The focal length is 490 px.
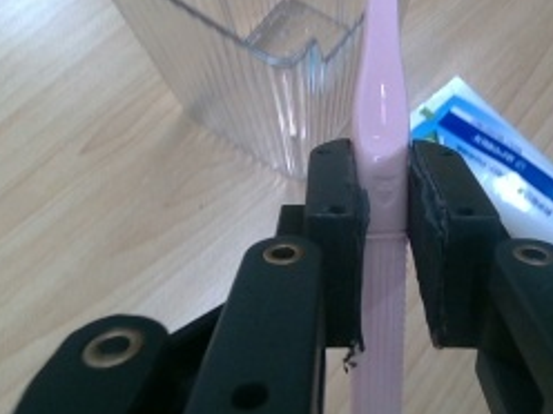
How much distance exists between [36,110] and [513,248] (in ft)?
0.889

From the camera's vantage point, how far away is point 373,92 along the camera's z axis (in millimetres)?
94

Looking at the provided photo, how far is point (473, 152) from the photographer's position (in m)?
0.226

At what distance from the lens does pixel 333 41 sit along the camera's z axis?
0.278m

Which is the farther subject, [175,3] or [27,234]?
[27,234]

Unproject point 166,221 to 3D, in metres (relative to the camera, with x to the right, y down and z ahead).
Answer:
(-0.053, 0.007, 0.250)

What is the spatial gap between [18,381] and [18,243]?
64 millimetres

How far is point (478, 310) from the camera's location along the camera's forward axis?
0.261 feet

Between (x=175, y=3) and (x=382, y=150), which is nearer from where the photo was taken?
(x=382, y=150)

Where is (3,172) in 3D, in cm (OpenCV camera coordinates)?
(-13.7, -1.8, 26.8)

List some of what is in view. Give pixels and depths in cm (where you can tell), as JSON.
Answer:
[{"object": "clear ribbed plastic holder", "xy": [210, 32]}, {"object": "slim pink plastic toothbrush", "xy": [377, 101], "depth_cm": 9.4}]

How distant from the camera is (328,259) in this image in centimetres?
8.1

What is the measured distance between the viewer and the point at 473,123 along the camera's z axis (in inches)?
9.28

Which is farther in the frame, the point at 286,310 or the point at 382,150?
the point at 382,150

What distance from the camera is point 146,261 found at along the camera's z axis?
0.802 feet

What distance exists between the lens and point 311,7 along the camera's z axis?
287 mm

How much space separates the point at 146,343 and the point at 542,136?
0.249 metres

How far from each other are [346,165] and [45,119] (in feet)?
0.758
